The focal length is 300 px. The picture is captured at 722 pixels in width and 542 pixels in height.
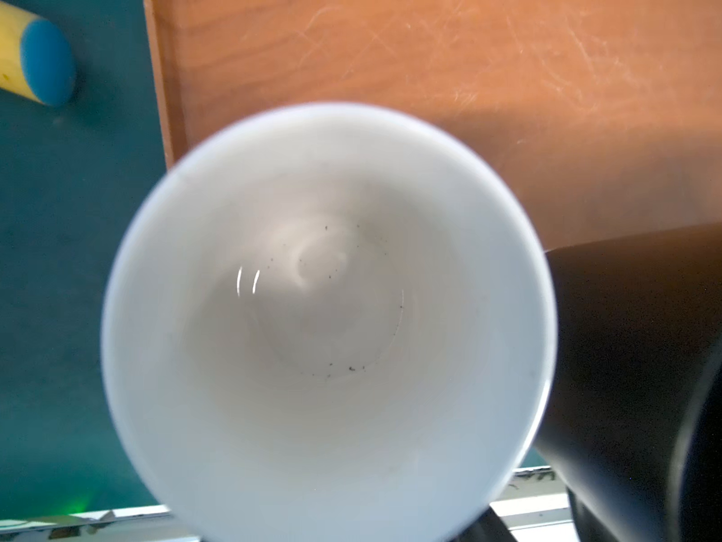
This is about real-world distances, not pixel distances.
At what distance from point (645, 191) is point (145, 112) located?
0.228 meters

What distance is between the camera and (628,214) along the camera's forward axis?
15.5 centimetres

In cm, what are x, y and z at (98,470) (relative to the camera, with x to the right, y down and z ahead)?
(-12.1, 8.5, 13.0)

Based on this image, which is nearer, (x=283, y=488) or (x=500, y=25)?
(x=283, y=488)

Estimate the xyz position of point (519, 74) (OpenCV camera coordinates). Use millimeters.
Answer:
(70, -80, 143)

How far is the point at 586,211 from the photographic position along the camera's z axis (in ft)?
0.497

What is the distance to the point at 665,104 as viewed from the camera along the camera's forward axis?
153mm

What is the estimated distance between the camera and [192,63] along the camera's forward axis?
124 millimetres

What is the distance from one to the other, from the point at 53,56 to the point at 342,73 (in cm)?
10.0

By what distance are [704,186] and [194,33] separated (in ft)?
0.794

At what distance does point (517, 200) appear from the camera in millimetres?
147

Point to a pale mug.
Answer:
[330, 319]

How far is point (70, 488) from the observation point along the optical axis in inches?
5.06

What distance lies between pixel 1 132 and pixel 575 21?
239 millimetres

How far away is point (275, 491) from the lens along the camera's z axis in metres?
0.064

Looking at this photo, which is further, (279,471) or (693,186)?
(693,186)

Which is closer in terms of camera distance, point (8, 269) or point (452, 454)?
point (452, 454)

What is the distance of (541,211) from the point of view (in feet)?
0.487
